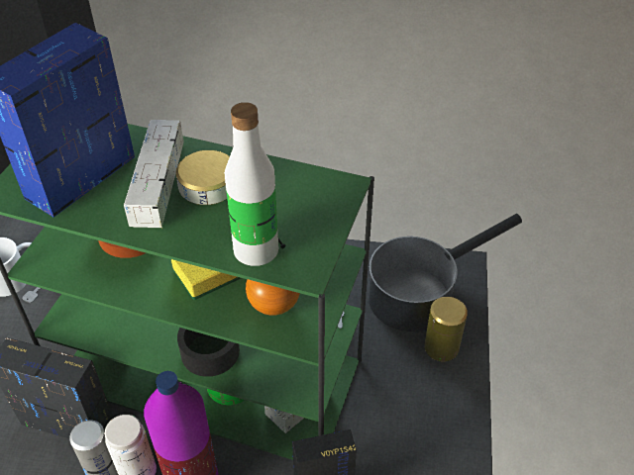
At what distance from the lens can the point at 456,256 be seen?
5.061 ft

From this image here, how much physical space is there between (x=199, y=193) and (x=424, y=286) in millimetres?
668

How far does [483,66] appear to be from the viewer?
357.1cm

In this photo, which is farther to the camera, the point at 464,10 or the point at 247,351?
the point at 464,10

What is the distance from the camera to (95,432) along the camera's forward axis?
1.231m

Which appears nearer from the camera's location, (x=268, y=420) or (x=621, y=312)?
(x=268, y=420)

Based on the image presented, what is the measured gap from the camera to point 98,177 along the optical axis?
1.120 meters

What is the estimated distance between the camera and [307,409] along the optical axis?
1228mm

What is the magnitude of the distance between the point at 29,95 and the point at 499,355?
1886 millimetres

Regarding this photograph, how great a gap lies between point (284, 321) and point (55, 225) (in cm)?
35.0

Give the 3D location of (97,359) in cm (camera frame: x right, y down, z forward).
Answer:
(-41.5, 23.1, 147.7)

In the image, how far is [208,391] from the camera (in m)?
1.408

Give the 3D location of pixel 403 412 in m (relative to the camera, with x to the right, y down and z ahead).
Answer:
(0.156, 0.315, 1.407)

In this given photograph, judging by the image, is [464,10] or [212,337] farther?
[464,10]

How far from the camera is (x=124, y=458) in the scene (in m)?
1.227

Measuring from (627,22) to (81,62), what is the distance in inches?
136.34

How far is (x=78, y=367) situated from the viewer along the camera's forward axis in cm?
124.4
